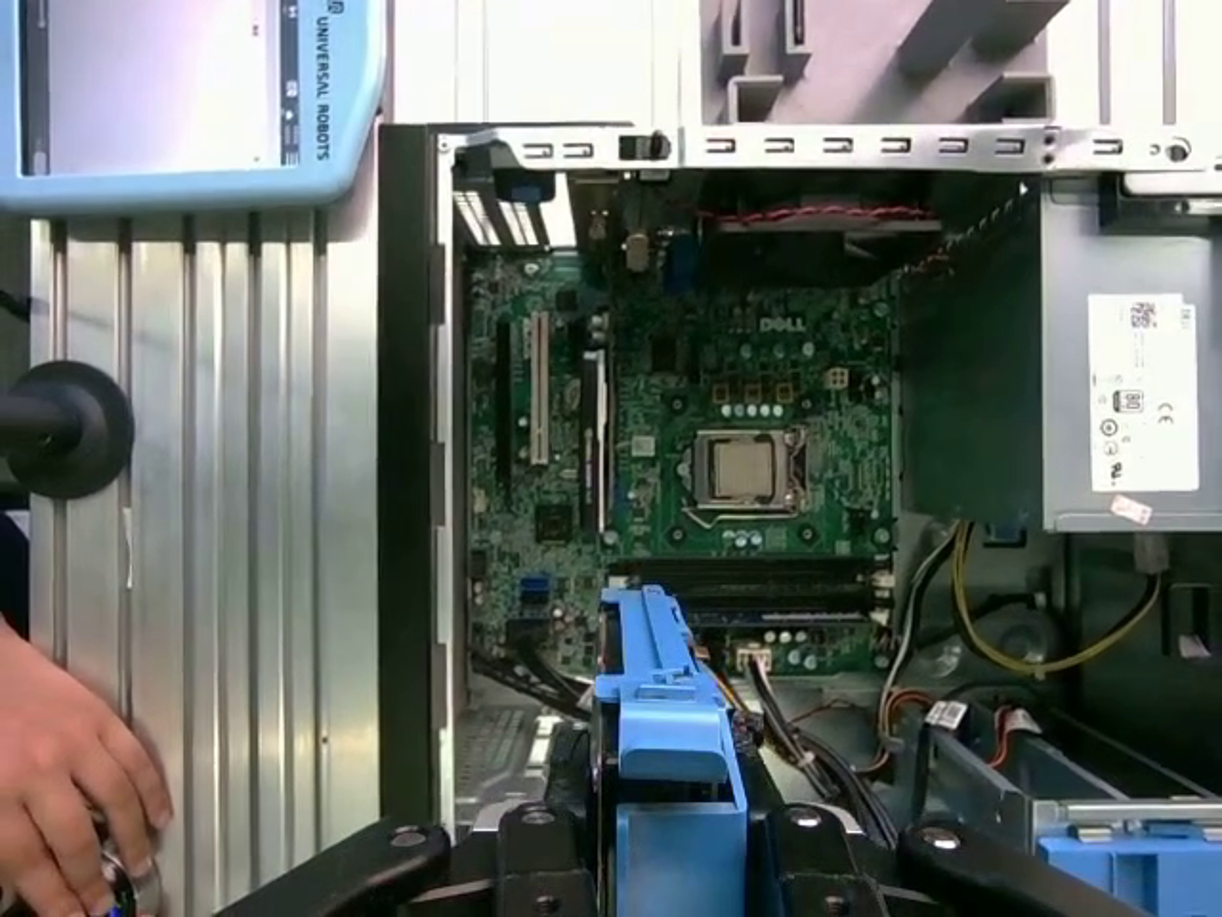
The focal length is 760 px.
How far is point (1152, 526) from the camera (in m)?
0.29
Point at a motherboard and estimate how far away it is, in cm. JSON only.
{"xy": [690, 440], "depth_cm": 43.6}
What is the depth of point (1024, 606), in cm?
44.4
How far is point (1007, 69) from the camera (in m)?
0.45
